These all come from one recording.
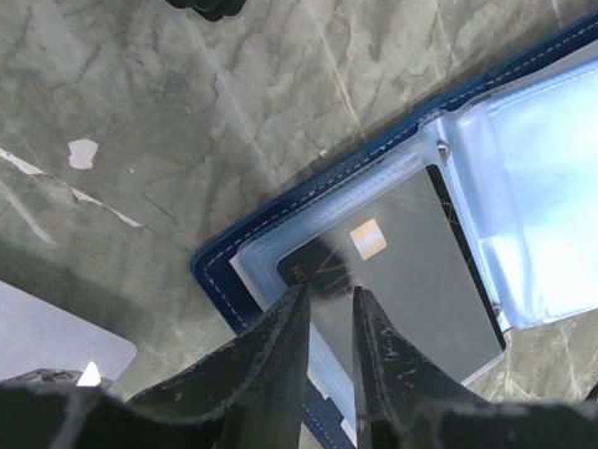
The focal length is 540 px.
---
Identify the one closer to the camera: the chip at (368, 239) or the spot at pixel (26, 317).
The spot at pixel (26, 317).
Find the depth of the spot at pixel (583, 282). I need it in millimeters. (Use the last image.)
175 millimetres.
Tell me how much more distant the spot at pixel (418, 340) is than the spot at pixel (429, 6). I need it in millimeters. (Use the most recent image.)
27 millimetres.
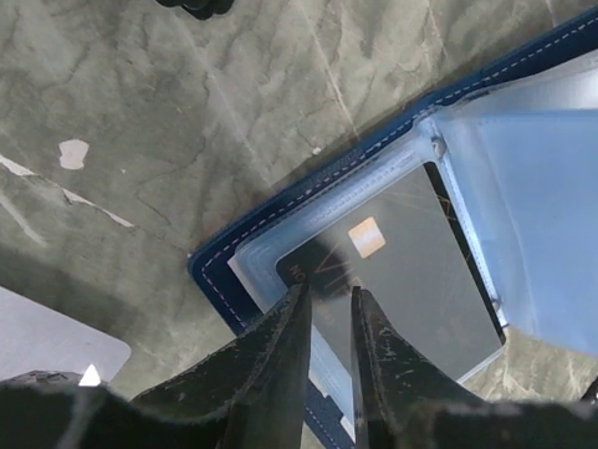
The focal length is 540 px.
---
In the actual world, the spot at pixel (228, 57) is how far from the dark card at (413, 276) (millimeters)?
83 millimetres.
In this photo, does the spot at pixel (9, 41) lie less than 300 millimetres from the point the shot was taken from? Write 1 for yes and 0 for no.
1
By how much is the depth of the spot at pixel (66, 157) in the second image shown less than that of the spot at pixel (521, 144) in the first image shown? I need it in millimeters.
27 millimetres.
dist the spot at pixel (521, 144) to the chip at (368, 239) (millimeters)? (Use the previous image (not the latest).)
54 millimetres.
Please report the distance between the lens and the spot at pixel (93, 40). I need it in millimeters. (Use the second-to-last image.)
120 millimetres.
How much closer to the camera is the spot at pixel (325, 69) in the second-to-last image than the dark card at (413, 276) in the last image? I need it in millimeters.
22 millimetres.
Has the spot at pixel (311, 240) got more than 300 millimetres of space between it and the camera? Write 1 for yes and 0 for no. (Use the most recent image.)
0
